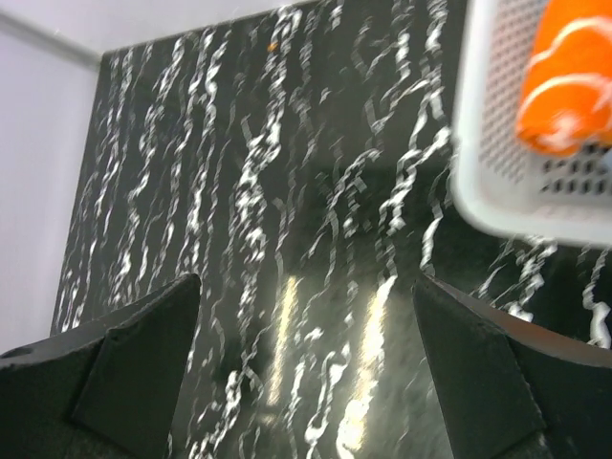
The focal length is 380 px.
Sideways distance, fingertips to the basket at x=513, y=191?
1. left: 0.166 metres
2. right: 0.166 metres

2

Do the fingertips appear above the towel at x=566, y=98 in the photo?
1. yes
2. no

2

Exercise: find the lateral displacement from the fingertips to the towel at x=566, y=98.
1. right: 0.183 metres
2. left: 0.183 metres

1

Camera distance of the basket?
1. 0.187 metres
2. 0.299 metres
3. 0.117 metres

2

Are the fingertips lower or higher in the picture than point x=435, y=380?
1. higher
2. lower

1

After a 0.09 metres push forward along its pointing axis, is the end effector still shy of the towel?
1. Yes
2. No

1

